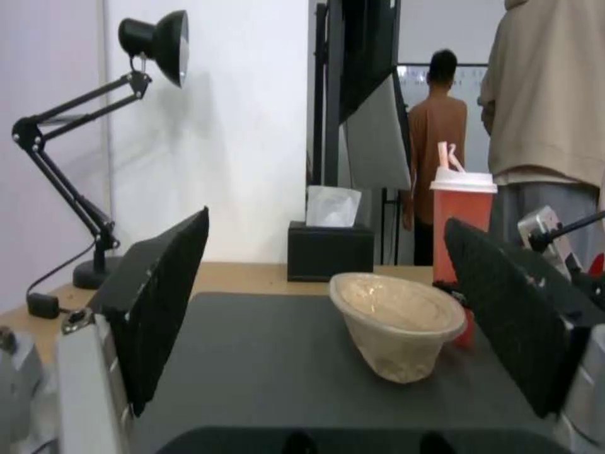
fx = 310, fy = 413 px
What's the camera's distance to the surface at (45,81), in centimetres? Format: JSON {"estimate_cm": 78}
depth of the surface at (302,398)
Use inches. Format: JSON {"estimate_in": 13}
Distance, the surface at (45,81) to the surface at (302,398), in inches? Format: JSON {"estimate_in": 35}
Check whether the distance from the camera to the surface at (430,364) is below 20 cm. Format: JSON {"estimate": false}
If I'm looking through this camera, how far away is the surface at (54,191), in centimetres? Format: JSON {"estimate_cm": 80}
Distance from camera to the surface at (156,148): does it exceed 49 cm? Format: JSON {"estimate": true}
